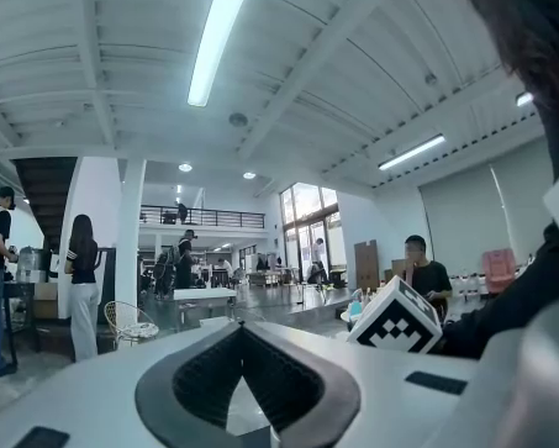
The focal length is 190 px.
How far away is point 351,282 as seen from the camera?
5059mm

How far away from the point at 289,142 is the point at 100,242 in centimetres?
332.1

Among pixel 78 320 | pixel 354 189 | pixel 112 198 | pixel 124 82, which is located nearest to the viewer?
pixel 78 320

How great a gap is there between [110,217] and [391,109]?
4.566 m

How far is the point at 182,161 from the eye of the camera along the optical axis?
227.6 cm

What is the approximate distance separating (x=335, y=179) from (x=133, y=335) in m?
4.137

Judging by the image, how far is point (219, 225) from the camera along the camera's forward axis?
4.644 metres

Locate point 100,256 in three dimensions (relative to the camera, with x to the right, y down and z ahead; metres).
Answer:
(-2.244, 0.386, 1.670)

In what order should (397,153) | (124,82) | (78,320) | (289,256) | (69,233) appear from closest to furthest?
(78,320), (124,82), (69,233), (397,153), (289,256)

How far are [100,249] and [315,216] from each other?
5073 millimetres

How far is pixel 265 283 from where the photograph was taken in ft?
16.611

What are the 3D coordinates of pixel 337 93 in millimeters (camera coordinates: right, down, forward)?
(690, -1449, 1874)

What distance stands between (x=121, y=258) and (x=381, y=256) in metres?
5.218

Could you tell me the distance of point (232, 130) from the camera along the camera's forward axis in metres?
2.276

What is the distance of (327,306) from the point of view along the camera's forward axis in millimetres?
3242

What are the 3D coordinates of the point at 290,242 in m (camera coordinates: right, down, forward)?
(0.333, 0.541, 5.501)

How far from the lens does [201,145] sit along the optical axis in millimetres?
2433

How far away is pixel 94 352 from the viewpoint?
99.5 cm

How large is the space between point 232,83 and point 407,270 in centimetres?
249.5

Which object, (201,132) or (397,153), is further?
(397,153)

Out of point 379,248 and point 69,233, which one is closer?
point 69,233

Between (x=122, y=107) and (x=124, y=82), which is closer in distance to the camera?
(x=124, y=82)

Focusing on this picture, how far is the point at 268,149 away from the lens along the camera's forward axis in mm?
2836
